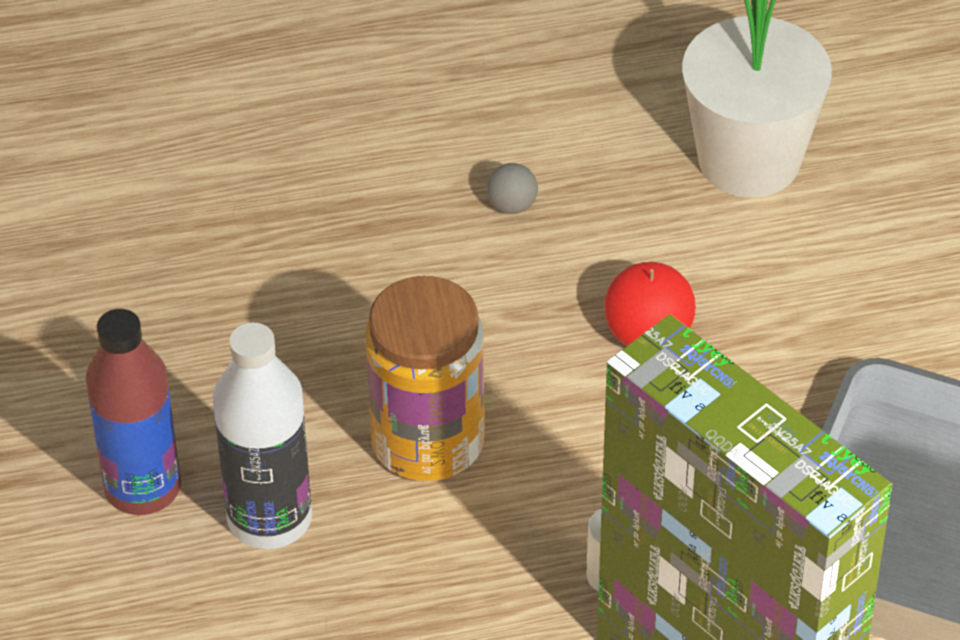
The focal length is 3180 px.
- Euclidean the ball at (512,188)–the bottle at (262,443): 0.4 m
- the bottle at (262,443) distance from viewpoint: 2.2 m
